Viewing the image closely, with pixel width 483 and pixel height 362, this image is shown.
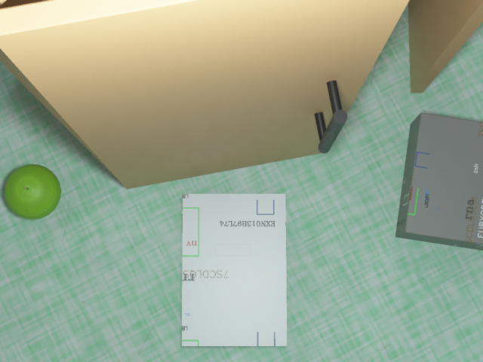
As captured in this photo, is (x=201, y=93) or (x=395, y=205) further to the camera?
(x=395, y=205)

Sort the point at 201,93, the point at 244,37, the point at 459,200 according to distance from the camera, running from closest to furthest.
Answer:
the point at 244,37
the point at 201,93
the point at 459,200

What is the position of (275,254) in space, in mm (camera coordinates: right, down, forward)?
(39, 83, 1139)

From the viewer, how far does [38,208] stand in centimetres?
111.1

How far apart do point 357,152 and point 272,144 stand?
0.554 feet

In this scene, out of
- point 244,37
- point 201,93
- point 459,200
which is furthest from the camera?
point 459,200

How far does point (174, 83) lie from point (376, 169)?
1.700ft

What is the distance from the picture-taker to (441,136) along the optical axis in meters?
1.10

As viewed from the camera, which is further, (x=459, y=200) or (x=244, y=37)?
(x=459, y=200)

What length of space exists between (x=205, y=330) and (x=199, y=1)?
656 millimetres

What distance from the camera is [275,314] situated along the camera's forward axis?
1130 mm

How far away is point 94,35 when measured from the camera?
0.55 m

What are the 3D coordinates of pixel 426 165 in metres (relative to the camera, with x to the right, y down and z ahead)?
(0.200, -0.017, 1.098)

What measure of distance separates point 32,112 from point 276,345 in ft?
1.27

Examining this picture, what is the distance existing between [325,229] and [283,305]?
0.331 ft

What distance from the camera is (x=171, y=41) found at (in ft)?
1.93

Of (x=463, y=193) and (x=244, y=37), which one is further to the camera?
(x=463, y=193)

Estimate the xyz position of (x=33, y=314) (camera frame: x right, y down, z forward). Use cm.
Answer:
(-23.5, 15.1, 114.4)

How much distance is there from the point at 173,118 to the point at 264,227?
35.9cm

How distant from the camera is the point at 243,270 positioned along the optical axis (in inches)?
44.74

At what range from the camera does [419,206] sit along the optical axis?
3.583 ft

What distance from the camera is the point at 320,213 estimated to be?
3.805ft

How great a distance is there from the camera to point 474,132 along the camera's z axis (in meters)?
1.10
